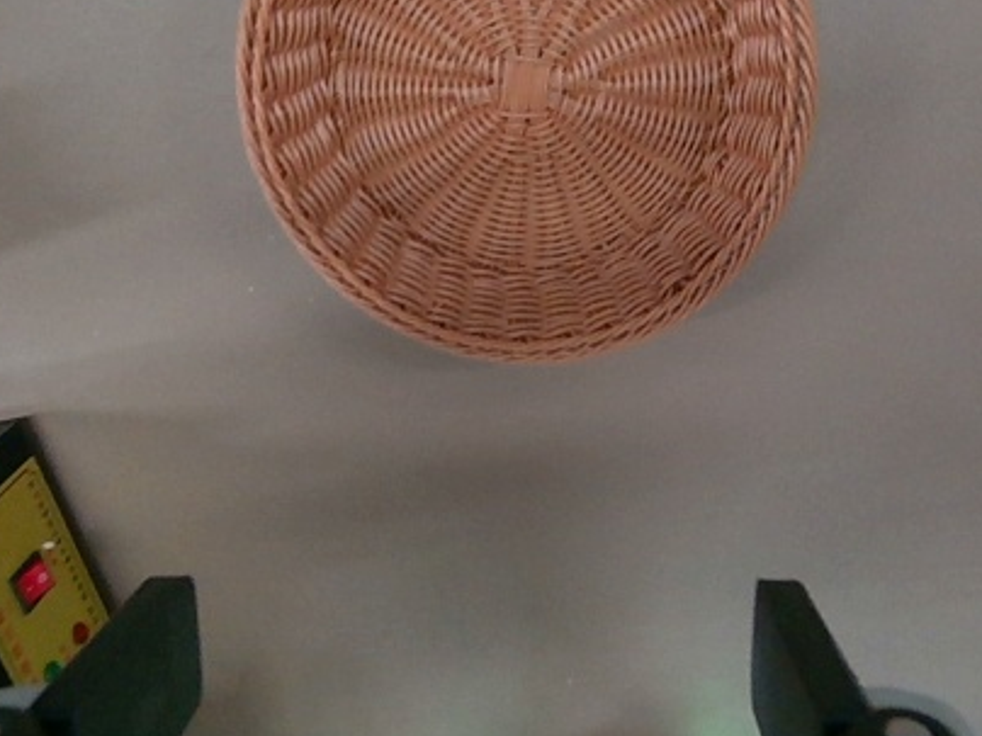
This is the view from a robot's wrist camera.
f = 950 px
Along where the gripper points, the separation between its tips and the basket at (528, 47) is 36.6 centimetres.
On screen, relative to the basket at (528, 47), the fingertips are lower.
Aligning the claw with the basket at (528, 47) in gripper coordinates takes 0.1 centimetres right and 12.5 centimetres up.
